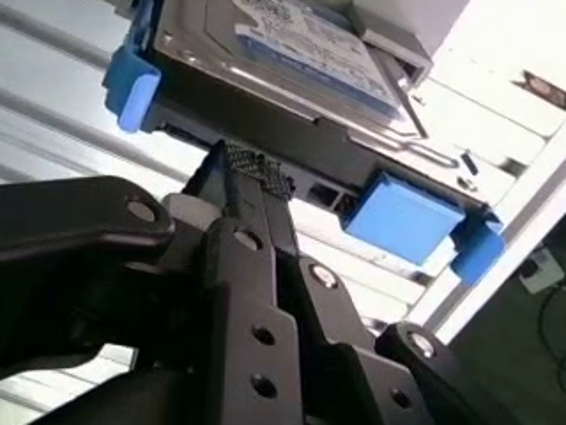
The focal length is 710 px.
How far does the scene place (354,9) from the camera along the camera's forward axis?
0.310m

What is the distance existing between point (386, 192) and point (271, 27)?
77mm

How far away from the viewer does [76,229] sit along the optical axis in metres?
0.096

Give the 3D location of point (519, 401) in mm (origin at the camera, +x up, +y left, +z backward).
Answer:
(-424, -525, -1637)

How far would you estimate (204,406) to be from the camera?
0.077m

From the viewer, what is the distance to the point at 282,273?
12.7cm

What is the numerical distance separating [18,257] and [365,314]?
0.349 m

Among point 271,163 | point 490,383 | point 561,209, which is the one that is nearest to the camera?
point 271,163

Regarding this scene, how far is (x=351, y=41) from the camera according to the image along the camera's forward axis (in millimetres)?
281

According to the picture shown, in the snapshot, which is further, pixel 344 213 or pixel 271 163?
pixel 344 213

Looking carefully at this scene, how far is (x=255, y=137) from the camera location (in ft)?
0.604

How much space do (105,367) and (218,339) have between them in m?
0.367

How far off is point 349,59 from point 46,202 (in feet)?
0.577

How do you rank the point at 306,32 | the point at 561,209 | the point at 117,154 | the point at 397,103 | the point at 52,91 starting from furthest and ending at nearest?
the point at 561,209
the point at 117,154
the point at 52,91
the point at 306,32
the point at 397,103

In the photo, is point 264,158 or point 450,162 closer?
point 264,158

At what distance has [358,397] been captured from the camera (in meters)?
0.094

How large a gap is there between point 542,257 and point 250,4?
4.200 feet

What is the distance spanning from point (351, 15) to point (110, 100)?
0.538 feet

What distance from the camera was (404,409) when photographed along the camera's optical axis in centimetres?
9.4

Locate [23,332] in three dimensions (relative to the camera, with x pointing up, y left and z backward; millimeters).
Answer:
(-17, 37, -97)

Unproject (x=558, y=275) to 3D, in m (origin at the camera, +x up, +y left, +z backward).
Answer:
(-0.123, -0.530, -1.436)

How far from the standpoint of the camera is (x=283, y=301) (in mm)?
122

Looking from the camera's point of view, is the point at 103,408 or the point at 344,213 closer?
the point at 103,408
